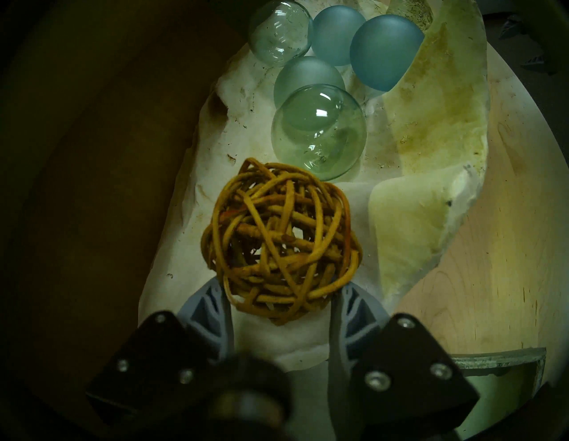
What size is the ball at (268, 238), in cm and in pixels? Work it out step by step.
Actual size ≈ 7.1 cm
Endpoints: (212, 215), (353, 274)
Size in pixels = √((353 − 212)² + (274 − 215)²) = 153 px
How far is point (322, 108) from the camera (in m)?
0.206
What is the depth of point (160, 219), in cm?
29.7
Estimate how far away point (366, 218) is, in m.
0.133
